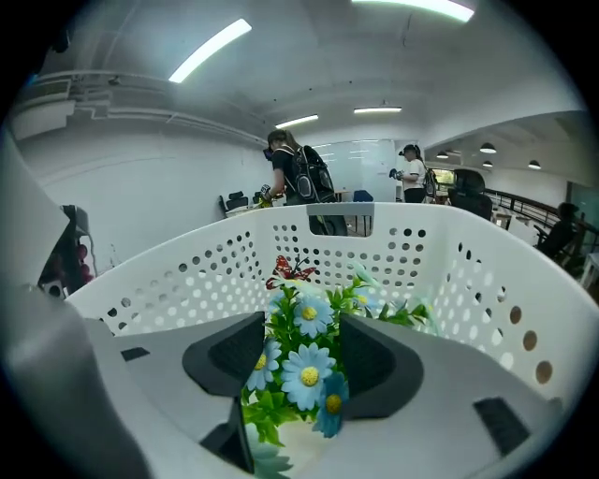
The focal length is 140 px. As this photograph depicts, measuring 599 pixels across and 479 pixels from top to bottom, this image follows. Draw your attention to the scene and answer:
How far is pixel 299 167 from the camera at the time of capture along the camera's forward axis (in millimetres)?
994

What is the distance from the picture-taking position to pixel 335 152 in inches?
165.04

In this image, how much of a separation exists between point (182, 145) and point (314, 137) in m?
3.91

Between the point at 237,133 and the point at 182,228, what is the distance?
2782 mm

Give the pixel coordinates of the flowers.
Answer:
[309, 373]

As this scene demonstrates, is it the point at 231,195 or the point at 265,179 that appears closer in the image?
the point at 231,195

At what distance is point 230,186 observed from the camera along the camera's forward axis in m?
3.50

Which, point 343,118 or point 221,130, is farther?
point 343,118

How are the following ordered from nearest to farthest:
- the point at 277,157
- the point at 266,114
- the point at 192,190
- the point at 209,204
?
the point at 277,157 < the point at 192,190 < the point at 209,204 < the point at 266,114

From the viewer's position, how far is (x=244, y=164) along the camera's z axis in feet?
12.92

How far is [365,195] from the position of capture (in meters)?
2.67

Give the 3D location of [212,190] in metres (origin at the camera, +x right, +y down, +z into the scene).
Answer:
(-2.118, -1.291, 2.993)

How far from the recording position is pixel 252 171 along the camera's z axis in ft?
14.04

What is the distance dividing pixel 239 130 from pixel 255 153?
1430 mm

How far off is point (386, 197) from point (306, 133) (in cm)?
357.8

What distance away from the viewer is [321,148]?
4236 millimetres

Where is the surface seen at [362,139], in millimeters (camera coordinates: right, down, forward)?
(2041, -3369, 3745)

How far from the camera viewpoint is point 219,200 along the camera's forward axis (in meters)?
3.20
